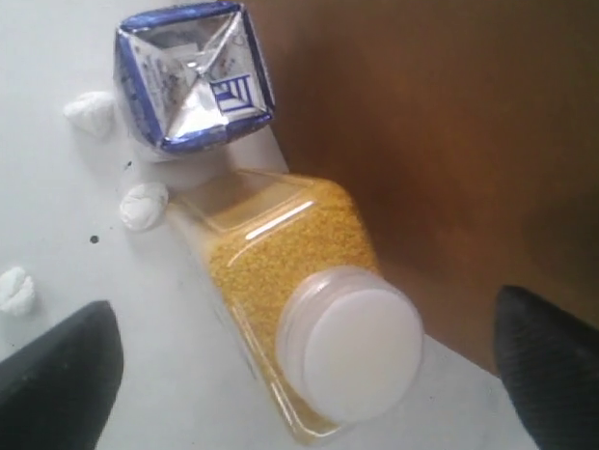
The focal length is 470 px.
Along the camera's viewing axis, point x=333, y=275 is 13.9cm out.
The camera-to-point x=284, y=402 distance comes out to 15.7cm.
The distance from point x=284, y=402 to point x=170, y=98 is 10.6cm.
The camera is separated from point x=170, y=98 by 15.7cm.
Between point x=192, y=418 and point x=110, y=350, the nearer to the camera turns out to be point x=110, y=350.
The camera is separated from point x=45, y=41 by 22.7cm.
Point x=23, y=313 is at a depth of 23.1cm.
